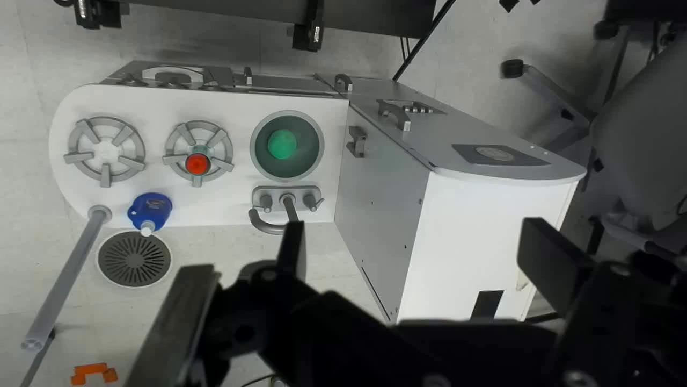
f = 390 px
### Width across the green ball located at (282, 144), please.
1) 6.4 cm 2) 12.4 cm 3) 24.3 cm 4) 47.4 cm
1

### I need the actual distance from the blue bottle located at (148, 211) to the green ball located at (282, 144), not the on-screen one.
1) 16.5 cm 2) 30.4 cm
2

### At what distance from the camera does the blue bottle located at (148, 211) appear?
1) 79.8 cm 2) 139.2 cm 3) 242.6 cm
1

